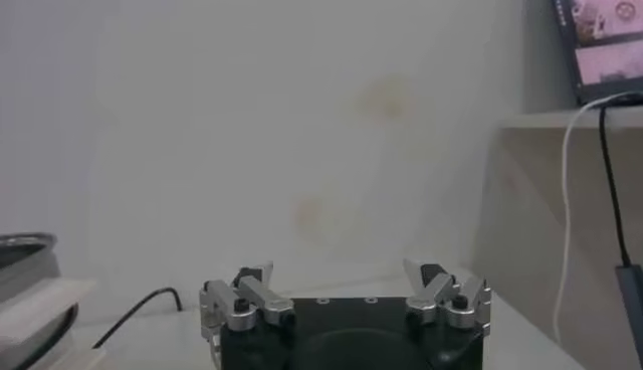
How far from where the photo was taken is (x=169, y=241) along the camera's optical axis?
23.01 inches

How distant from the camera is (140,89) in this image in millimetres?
543

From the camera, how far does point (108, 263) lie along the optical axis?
58.4 cm

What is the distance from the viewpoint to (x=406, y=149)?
58.6 centimetres

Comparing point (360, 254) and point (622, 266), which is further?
point (360, 254)

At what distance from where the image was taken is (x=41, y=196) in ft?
1.849

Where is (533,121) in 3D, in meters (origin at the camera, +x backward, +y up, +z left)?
(-0.483, 0.103, -0.309)

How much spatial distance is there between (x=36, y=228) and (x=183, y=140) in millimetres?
303

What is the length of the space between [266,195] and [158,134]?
0.685ft

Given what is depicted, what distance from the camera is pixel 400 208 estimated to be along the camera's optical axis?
1.977ft

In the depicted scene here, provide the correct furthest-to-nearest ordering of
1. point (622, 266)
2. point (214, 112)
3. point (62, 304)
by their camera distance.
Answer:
point (214, 112) > point (622, 266) > point (62, 304)

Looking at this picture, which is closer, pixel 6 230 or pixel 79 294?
pixel 79 294

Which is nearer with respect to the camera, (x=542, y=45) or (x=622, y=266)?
(x=622, y=266)

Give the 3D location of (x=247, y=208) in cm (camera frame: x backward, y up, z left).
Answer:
(-58.4, -3.1, 13.5)

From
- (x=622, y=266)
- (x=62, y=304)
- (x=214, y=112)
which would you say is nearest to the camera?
(x=62, y=304)

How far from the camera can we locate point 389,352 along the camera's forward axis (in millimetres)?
129

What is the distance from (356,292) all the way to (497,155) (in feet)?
1.165

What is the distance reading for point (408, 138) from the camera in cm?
58.3

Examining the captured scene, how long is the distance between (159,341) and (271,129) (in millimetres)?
382

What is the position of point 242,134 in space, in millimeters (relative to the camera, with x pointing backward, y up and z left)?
(-564, 97, 139)

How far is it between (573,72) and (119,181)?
0.752 metres

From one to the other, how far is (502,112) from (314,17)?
366 mm

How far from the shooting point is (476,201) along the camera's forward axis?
610 millimetres
